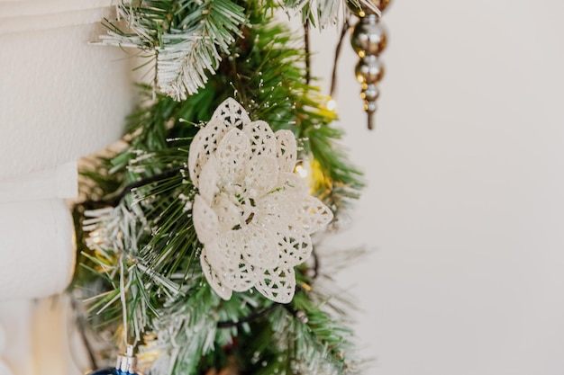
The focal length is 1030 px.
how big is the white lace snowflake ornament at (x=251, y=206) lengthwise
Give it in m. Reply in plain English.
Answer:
Measured end to end, the white lace snowflake ornament at (x=251, y=206) is approximately 0.135 m.
